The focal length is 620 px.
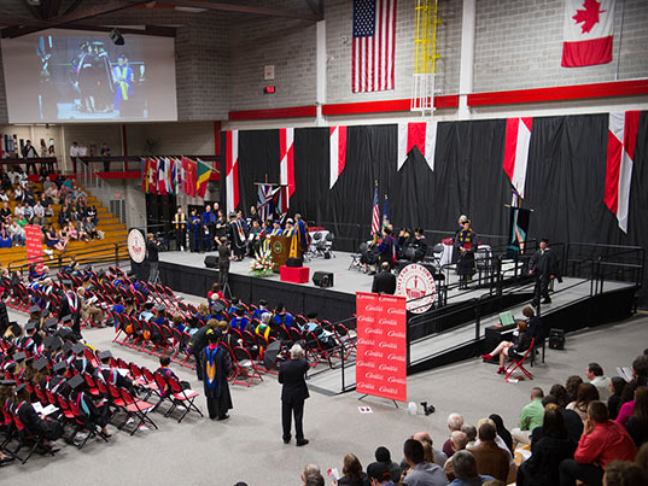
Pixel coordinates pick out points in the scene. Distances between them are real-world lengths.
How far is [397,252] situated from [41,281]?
29.3 ft

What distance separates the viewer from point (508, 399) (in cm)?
948

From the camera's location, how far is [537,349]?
11.4 meters

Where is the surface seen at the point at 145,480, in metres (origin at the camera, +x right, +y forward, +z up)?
(-2.08, 7.13, -2.77)

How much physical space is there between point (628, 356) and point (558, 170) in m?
6.17

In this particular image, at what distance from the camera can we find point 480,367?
11.1 meters

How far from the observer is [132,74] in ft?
80.1

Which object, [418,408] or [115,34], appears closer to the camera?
[418,408]

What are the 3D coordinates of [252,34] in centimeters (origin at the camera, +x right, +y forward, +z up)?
(-279, 2411, 814)

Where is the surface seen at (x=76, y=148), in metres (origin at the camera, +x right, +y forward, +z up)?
(-10.82, 26.59, 4.11)

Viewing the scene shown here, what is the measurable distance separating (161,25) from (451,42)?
12.2 m

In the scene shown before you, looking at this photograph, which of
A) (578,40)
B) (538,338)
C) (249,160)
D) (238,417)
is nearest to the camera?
(238,417)

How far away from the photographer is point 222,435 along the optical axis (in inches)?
330

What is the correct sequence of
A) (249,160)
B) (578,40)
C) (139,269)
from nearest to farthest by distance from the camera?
(578,40) → (139,269) → (249,160)

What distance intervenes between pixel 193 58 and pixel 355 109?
304 inches

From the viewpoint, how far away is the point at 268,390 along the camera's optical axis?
10.2 m

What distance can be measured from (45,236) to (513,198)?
15.8m

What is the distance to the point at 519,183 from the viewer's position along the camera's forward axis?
1708cm

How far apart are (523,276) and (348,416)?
23.4 ft

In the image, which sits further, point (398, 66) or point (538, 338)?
point (398, 66)

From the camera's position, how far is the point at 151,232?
2678 cm

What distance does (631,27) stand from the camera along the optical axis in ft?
48.7
